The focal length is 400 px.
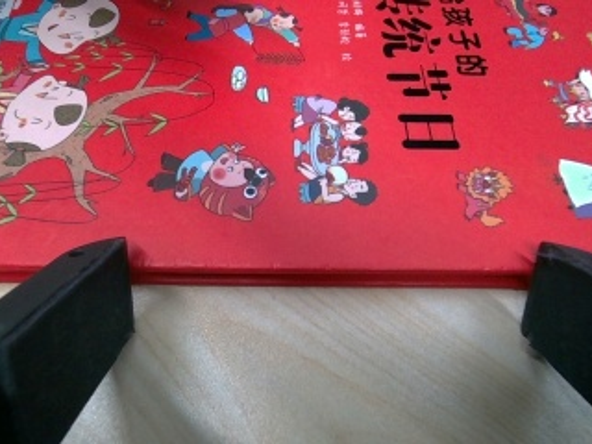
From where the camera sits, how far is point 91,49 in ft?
0.37

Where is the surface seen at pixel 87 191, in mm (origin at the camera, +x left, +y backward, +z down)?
(47, -90, -7)

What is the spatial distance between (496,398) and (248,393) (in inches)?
2.14

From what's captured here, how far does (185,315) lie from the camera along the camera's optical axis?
9.5 centimetres

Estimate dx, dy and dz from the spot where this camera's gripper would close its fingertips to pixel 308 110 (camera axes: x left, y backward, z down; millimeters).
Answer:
(3, -1, -38)

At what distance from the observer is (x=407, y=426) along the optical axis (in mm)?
86

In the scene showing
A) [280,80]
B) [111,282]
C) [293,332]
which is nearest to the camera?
[111,282]

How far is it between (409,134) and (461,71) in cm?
3.1

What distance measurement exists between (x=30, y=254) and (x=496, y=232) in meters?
0.10

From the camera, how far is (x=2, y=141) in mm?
96

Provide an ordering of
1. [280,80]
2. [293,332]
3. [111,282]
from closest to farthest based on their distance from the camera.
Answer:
1. [111,282]
2. [293,332]
3. [280,80]

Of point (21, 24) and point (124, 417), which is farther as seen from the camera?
point (21, 24)

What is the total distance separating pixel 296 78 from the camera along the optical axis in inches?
4.66

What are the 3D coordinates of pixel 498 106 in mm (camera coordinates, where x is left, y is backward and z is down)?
(-58, -116, -33)

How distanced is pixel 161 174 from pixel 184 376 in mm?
49

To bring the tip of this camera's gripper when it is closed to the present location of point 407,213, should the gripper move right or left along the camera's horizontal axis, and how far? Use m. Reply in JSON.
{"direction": "right", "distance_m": 0.021}

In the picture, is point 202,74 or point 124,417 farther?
point 202,74

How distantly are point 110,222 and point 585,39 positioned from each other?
5.95 inches

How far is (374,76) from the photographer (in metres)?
0.12

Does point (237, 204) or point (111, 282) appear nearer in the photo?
point (111, 282)

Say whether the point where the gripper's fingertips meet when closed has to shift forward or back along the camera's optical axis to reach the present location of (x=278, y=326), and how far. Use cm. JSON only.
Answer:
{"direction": "back", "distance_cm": 1.8}

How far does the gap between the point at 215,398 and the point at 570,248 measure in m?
0.08

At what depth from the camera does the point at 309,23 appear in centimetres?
13.0

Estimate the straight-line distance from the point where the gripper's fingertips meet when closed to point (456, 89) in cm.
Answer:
6.1

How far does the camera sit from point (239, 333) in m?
0.09

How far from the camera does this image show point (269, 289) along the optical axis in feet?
0.33

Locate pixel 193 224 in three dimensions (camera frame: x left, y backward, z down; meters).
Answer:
(0.025, -0.095, 0.001)
